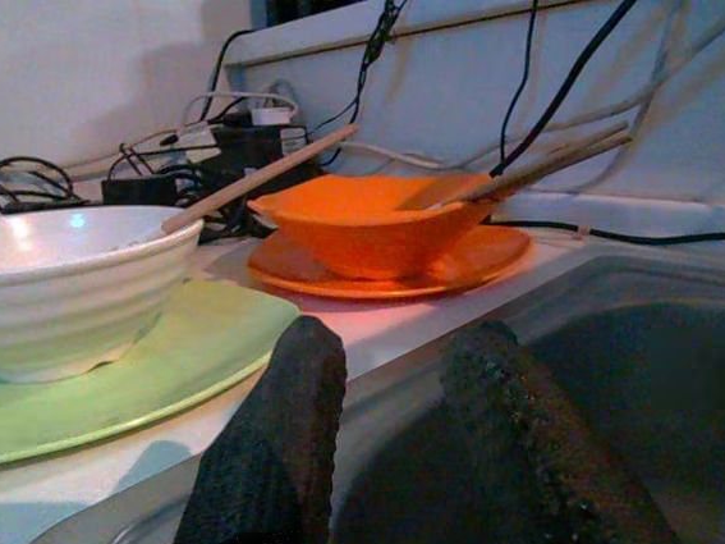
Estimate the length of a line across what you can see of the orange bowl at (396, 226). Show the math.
Physical size ≈ 12.5 cm
Edge pixels: (280, 227), (475, 226)
Size in the image = √((475 − 280)² + (227 − 226)²) = 195 px
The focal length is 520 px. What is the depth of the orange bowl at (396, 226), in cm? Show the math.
Distance = focal length × physical size ÷ size in the image = 520 × 12.5 ÷ 195 = 33.3 cm
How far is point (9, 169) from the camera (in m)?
0.628
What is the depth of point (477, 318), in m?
0.303
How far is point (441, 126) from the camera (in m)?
0.525
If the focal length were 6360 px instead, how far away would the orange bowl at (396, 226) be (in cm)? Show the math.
Distance = focal length × physical size ÷ size in the image = 6360 × 12.5 ÷ 195 = 407.7 cm
